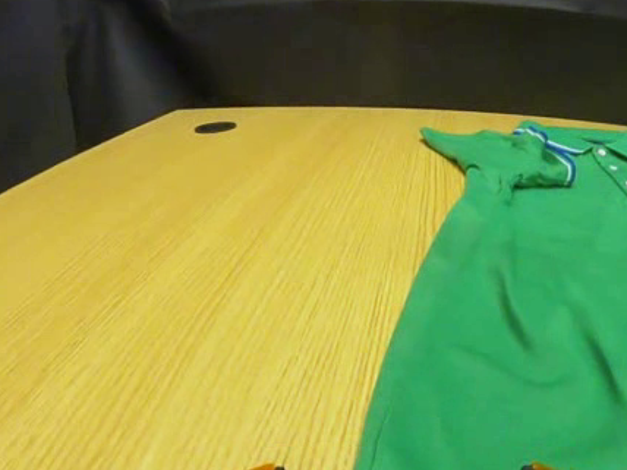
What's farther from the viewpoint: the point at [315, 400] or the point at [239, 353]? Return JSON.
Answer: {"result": "point at [239, 353]"}
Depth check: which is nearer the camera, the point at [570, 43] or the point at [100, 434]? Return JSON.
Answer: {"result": "point at [100, 434]"}
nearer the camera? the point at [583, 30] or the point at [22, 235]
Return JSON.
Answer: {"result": "point at [22, 235]"}
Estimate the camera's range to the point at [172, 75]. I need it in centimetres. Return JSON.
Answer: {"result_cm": 74.0}
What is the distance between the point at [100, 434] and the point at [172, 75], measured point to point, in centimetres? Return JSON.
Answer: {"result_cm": 71.8}
